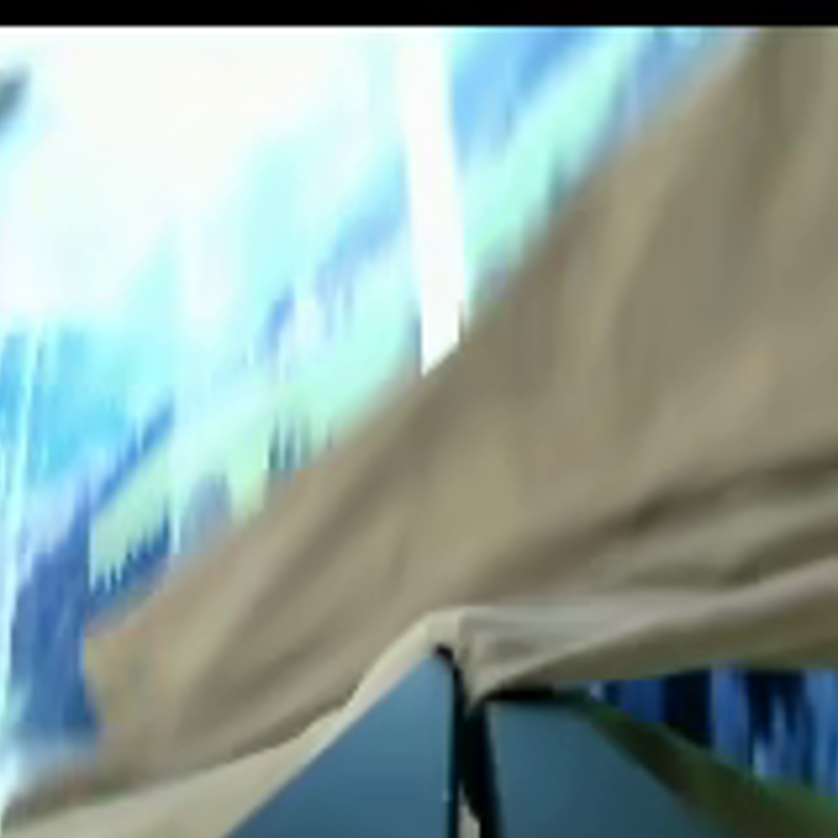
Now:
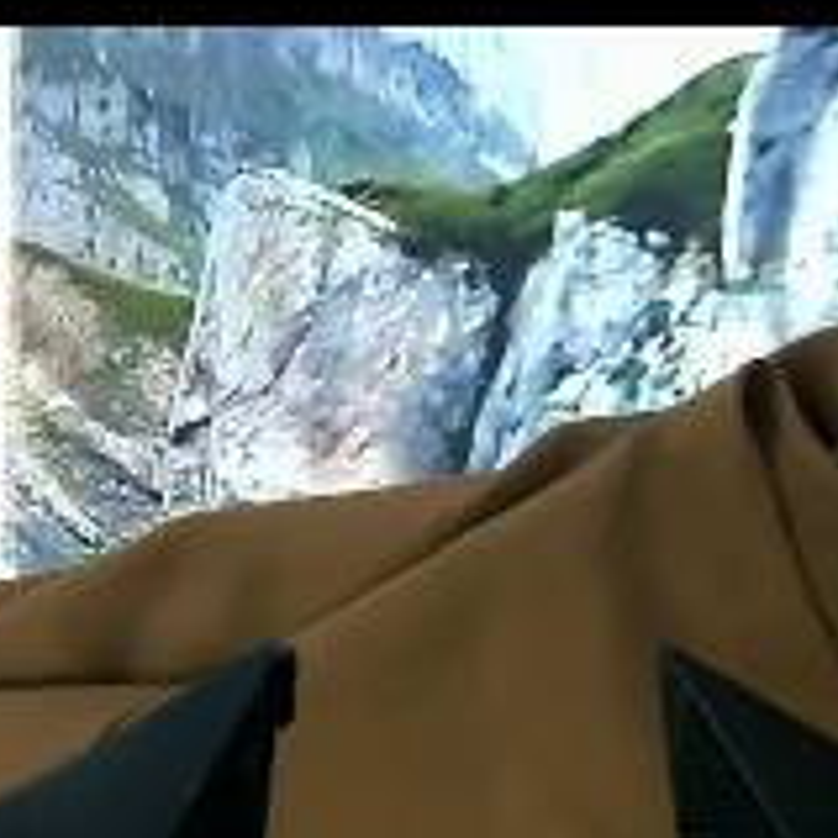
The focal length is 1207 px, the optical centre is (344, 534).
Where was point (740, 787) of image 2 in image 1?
on the gripper
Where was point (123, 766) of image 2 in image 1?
on the gripper
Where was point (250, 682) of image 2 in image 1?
on the gripper
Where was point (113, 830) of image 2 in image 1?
on the gripper
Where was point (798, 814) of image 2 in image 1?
on the gripper
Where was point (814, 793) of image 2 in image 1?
on the gripper
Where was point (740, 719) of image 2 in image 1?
on the gripper
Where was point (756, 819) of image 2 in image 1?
on the gripper
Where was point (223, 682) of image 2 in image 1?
on the gripper
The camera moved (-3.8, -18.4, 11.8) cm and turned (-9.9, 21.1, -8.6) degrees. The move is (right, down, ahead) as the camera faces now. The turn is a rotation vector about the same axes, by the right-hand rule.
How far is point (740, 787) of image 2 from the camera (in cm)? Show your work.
In image 1: it moves with the camera, so can't triangulate
Depth by eye: about 12.9 cm
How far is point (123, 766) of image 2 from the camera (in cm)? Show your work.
In image 1: it moves with the camera, so can't triangulate
Depth by eye: about 12.4 cm
